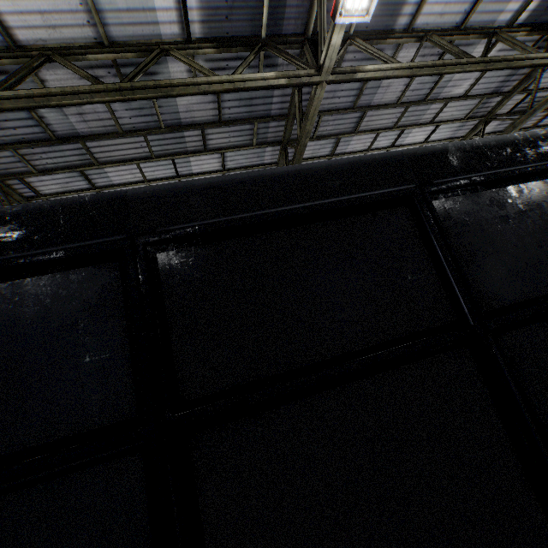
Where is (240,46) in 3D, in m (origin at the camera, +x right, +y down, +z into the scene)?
(-0.66, -4.42, 5.33)

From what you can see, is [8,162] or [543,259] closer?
[543,259]

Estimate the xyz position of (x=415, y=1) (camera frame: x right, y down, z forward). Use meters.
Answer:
(2.88, -5.54, 5.56)

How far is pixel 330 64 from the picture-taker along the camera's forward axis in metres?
5.09

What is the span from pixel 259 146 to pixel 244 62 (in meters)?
3.04

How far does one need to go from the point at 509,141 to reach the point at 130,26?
5.97 meters

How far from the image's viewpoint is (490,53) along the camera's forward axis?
287 inches

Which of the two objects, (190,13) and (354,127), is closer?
(190,13)

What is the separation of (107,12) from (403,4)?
5.59 meters

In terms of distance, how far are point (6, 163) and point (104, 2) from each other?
4676 mm

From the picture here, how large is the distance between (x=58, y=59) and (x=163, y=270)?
558cm

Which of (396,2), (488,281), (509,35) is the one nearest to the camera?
(488,281)

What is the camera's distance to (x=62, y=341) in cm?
147

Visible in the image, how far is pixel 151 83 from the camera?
472cm

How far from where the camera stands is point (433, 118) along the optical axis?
9.13 meters

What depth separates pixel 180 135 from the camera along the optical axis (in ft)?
23.4

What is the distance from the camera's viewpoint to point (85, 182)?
781 centimetres

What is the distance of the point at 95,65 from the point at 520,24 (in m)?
9.74

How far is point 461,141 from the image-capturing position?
2227 mm

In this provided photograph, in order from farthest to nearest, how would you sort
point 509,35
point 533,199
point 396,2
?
point 509,35, point 396,2, point 533,199

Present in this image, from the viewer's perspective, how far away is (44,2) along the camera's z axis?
13.7ft

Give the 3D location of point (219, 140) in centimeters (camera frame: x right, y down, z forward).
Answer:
(-152, -372, 766)
